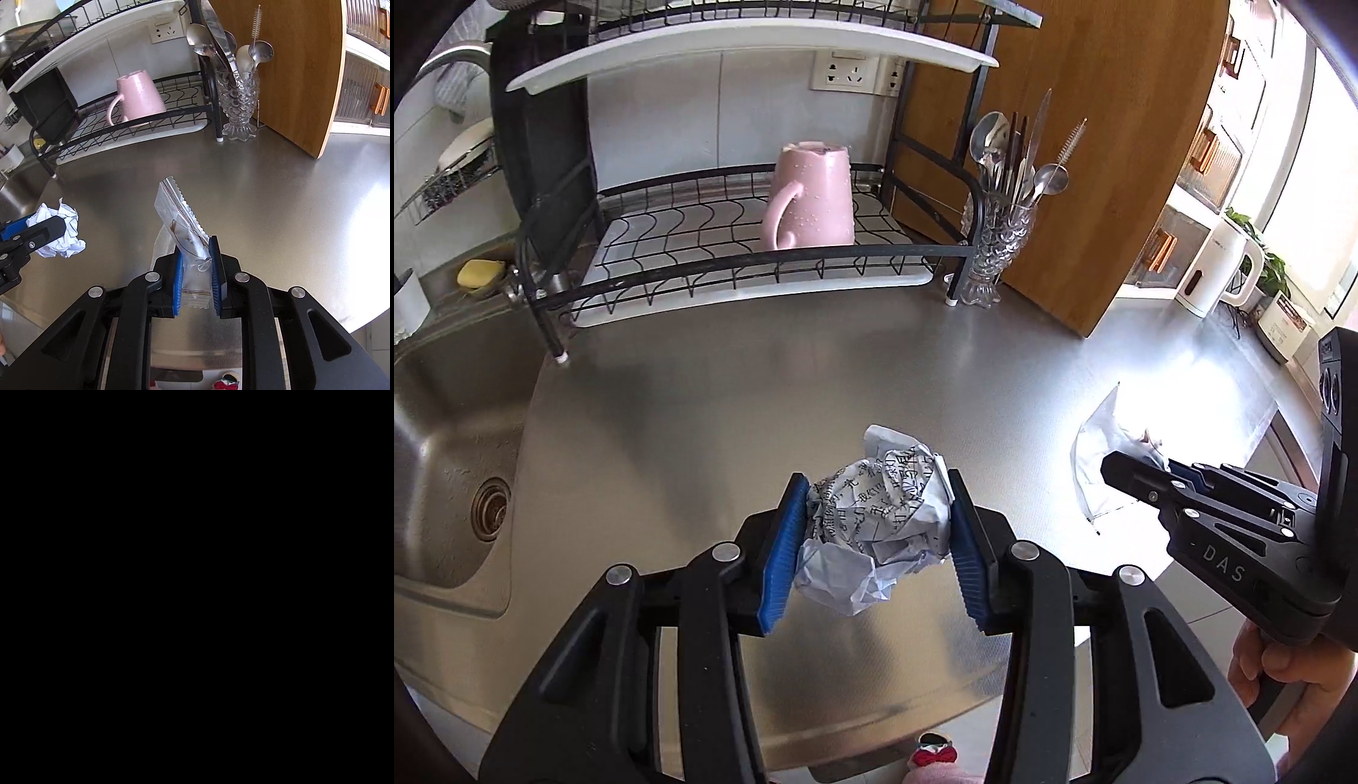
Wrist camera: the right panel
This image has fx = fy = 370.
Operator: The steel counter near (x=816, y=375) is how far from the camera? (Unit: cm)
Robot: 29.3 cm or so.
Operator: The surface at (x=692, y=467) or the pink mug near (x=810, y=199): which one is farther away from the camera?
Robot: That would be the pink mug near (x=810, y=199).
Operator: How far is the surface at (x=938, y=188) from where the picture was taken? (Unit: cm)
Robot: 41.2 cm, roughly.
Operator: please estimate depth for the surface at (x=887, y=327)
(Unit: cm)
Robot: It's roughly 34.5 cm from the lens.
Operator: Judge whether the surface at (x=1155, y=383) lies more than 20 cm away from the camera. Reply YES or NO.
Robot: YES
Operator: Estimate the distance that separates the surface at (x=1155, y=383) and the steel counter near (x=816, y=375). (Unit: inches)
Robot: My estimate is 16.3 in.
